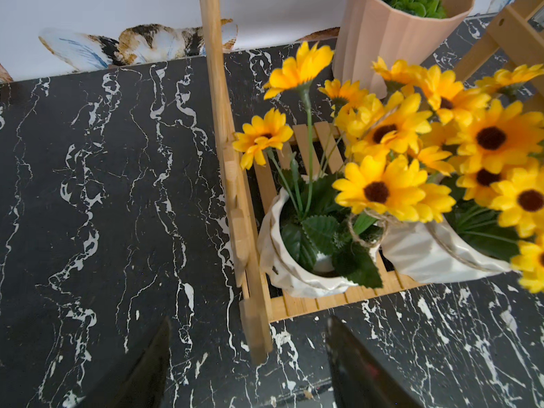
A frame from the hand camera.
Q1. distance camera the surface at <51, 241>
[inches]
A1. 9.1

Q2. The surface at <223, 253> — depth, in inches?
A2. 10.1

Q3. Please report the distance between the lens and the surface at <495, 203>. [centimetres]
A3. 13.2

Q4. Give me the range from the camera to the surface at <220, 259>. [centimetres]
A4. 25.3

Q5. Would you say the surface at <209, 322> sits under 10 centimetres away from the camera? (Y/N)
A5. N

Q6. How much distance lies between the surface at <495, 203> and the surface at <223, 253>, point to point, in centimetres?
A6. 21.8

